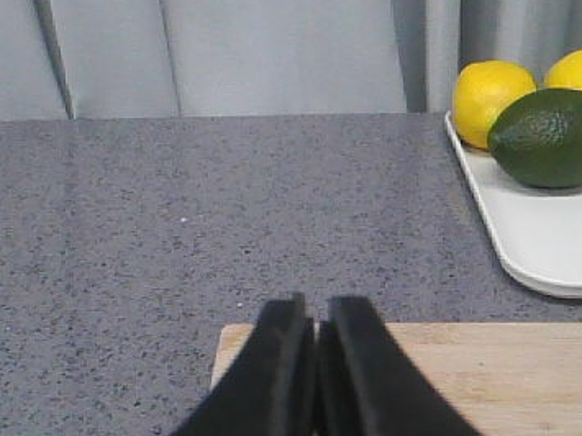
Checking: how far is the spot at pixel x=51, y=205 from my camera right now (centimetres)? 54.3 centimetres
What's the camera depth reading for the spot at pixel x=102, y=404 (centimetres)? 36.8 centimetres
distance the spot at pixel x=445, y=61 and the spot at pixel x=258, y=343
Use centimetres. 58.9 centimetres
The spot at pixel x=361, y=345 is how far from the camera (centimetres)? 10.5 centimetres
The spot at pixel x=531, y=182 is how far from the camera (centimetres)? 52.3 centimetres
